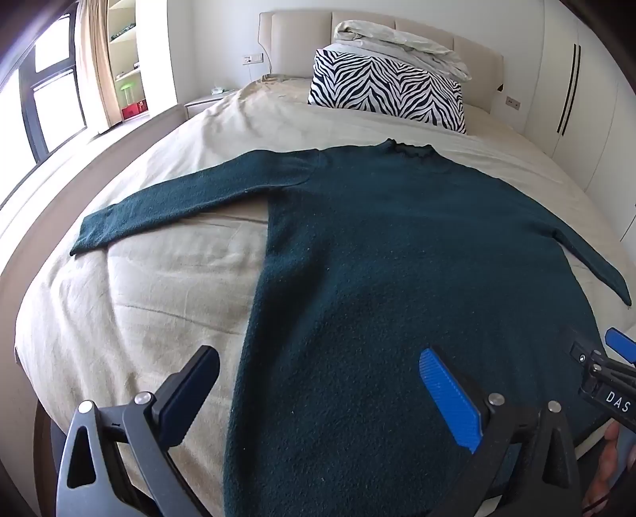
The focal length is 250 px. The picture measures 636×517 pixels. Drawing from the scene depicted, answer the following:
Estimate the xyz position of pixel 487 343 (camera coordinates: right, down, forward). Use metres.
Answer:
(0.158, 0.064, 0.182)

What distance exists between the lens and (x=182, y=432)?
0.064 meters

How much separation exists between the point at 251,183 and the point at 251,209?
0.045m

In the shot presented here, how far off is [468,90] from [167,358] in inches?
88.38

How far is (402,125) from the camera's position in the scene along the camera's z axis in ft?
1.938

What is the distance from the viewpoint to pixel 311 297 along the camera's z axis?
8.29 inches

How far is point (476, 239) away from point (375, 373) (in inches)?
9.18

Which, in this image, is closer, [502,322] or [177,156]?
[502,322]

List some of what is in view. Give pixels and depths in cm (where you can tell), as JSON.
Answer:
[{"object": "folded pale duvet", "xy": [402, 43]}, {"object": "window", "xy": [43, 99]}, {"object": "bed", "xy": [139, 302], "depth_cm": 20.0}, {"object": "zebra-print pillow", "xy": [390, 90], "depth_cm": 65.1}, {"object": "dark teal long-sleeved sweater", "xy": [397, 254], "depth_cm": 24.9}]

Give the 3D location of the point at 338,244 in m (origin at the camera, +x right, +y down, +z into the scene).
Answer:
(0.021, -0.032, 0.254)

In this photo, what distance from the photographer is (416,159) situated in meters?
0.409

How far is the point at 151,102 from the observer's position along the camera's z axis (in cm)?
130.5

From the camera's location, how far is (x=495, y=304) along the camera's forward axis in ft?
0.686

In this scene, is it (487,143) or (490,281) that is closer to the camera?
(490,281)

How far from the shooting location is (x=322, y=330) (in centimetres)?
19.0

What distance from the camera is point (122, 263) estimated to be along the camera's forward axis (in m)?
0.231

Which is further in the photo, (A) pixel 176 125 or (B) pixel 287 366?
(A) pixel 176 125

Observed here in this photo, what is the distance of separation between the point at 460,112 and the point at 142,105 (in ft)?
7.955
